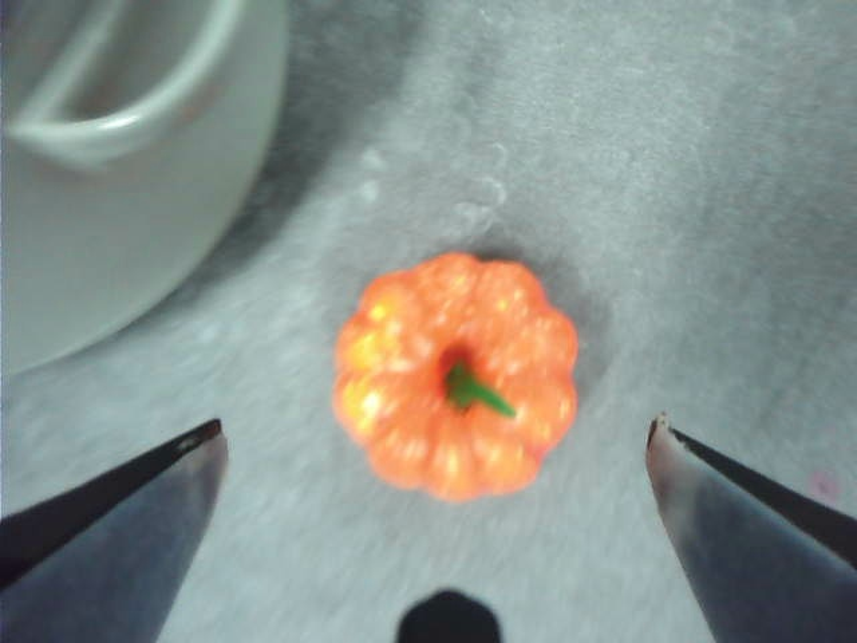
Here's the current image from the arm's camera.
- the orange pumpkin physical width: 2.9 in.
